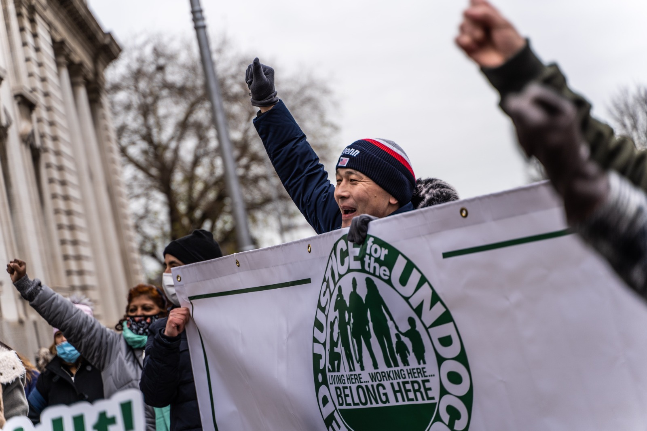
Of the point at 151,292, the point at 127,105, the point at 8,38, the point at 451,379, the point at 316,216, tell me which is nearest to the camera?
the point at 451,379

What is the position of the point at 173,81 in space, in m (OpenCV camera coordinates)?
(-6.03, -5.36, 30.23)

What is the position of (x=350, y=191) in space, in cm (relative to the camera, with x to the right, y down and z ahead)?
(10, -9, 289)

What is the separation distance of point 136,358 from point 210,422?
1533 mm

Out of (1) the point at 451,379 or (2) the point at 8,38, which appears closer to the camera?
(1) the point at 451,379

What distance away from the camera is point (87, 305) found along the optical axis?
5.35 metres

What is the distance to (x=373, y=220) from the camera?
2393mm

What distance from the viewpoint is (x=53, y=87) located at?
20.0 metres

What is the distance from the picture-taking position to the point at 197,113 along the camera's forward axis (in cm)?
3058

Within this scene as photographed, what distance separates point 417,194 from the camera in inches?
117

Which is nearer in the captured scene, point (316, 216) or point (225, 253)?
point (316, 216)

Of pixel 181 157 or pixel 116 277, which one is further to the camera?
pixel 181 157

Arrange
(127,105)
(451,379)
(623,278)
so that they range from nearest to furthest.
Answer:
1. (623,278)
2. (451,379)
3. (127,105)

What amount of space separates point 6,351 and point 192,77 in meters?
27.1

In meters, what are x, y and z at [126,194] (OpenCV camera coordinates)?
(-7.42, -0.78, 28.34)

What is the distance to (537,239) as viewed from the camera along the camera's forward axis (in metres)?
1.91

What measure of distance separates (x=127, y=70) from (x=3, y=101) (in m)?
16.4

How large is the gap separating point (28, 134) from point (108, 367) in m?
12.7

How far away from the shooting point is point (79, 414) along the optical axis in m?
4.17

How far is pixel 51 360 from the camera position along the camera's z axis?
5.07 m

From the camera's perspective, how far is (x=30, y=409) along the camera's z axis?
486 centimetres

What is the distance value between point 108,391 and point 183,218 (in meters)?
28.5

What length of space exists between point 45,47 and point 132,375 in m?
17.2
